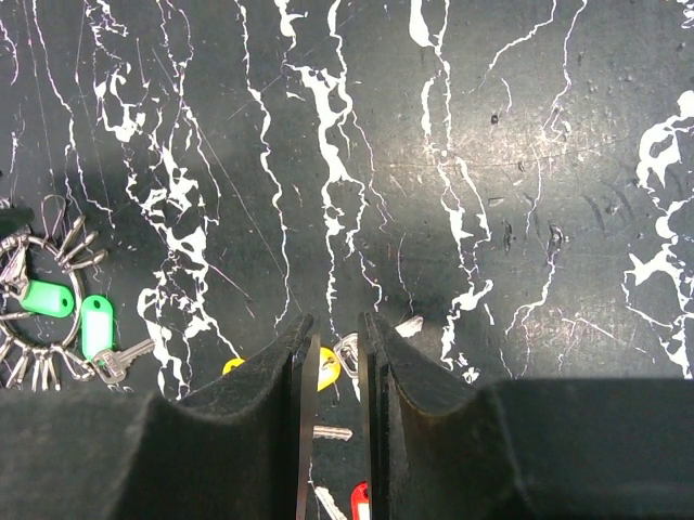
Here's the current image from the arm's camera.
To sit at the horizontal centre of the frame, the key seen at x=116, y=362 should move right.
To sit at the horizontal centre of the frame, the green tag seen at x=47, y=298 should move right.
